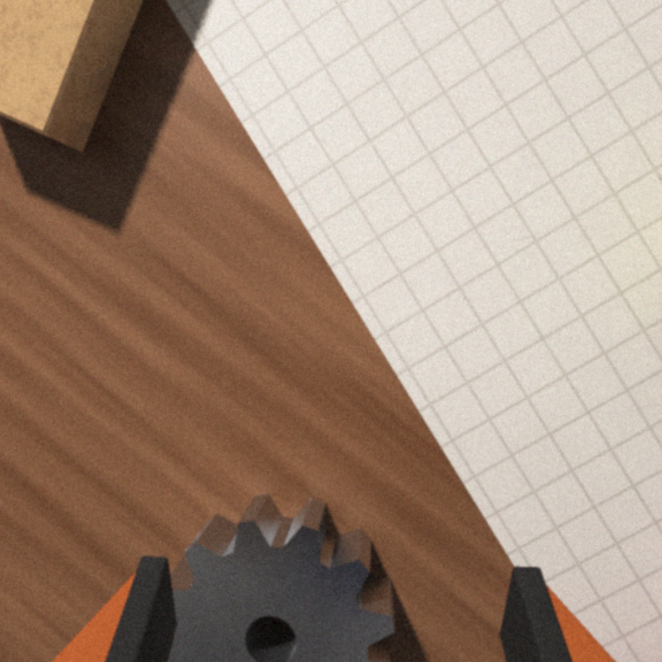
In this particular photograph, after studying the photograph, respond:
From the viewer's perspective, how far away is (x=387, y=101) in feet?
0.546

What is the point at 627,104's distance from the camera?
162 mm

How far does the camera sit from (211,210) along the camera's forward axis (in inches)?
6.77

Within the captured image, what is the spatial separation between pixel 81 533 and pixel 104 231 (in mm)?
83

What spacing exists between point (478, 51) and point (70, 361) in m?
0.132

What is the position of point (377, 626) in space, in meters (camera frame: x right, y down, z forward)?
(0.011, 0.069, 0.155)

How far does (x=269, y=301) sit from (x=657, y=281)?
0.317 ft

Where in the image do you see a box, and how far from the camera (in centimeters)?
[50,40], 15.1 centimeters

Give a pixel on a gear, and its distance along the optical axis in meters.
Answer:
(293,590), 0.156 meters

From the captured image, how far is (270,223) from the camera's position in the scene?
17.1cm

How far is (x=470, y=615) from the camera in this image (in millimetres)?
174

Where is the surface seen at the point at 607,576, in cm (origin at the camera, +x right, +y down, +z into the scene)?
(7.0, 6.3, 17.0)

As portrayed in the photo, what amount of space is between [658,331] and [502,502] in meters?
0.058

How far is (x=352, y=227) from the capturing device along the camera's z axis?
16.9 centimetres

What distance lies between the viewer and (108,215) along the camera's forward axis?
0.572 feet

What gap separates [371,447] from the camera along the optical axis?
0.567 feet
